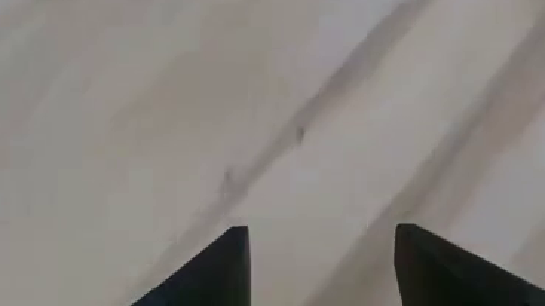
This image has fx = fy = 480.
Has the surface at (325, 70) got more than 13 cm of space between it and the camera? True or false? true
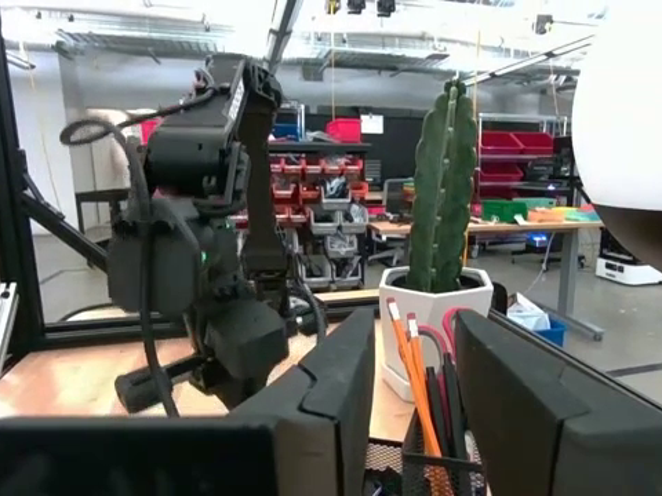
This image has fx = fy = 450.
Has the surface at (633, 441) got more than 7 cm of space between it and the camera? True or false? false
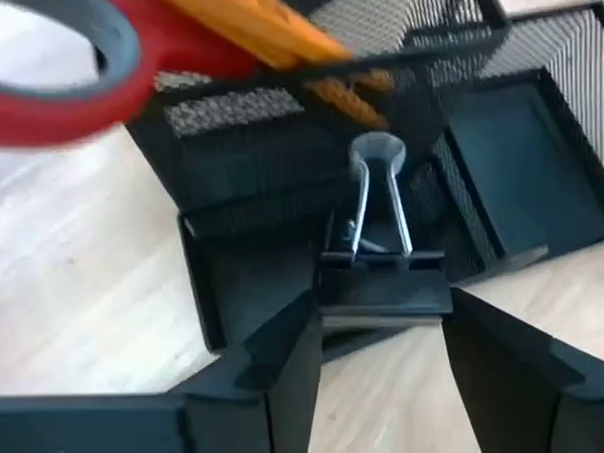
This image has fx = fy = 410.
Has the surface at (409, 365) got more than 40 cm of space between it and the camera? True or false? false
